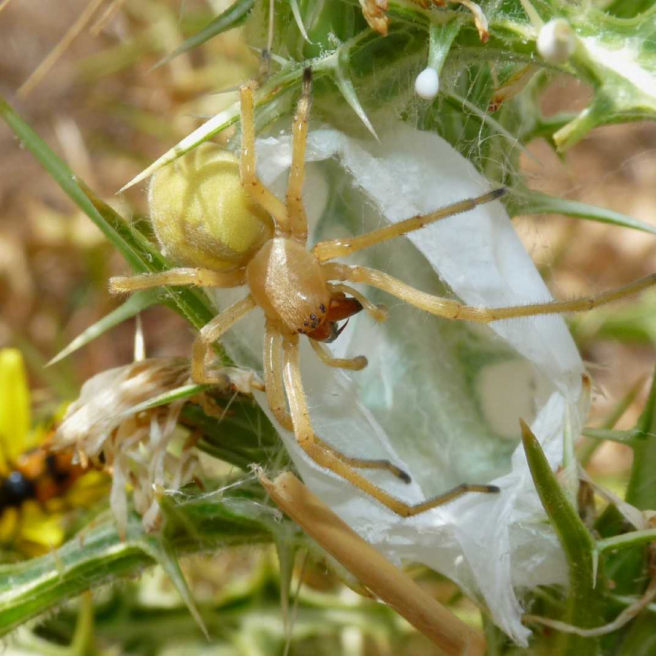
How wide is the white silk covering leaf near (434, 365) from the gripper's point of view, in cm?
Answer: 1.5 cm
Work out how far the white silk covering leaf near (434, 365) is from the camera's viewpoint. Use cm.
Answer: 7.0 cm
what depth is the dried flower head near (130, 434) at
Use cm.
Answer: 6.7 cm
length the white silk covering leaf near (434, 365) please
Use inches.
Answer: 1.0 in
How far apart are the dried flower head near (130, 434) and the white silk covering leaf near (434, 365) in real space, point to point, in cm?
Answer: 1.6 cm
